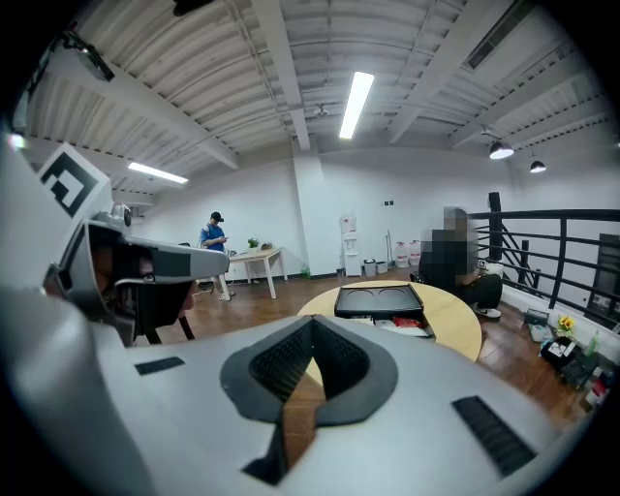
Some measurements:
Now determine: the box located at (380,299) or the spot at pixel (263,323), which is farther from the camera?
the spot at pixel (263,323)

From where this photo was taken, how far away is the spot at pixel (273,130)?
227.9 centimeters

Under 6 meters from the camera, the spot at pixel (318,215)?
yep

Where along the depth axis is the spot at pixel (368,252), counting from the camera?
291.9 centimeters

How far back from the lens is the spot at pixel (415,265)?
264.9 centimeters

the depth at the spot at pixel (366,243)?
291.0 centimeters

